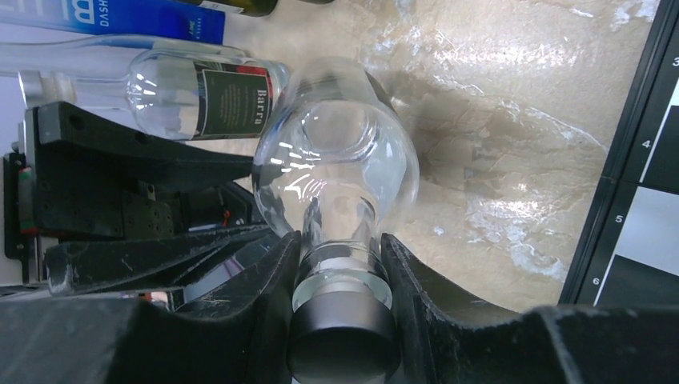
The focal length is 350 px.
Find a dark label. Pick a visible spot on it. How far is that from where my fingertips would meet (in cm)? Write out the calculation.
Where the fingertips would meet: at (341, 258), depth ≈ 14.8 cm
Dark label: at (234, 86), depth ≈ 35.2 cm
Ahead = object depth - fingertip depth = 35.2 - 14.8 = 20.4 cm
Right of the fingertips ≈ -11.2 cm
Down from the fingertips ≈ -13.9 cm
Distance = sqrt(ahead^2 + right^2 + down^2) = sqrt(20.4^2 + (-11.2)^2 + (-13.9)^2) = 27.1 cm
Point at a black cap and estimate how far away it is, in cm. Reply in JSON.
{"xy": [343, 347], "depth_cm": 9.0}
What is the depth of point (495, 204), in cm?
24.0
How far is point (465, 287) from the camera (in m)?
0.267
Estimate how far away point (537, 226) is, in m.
0.220
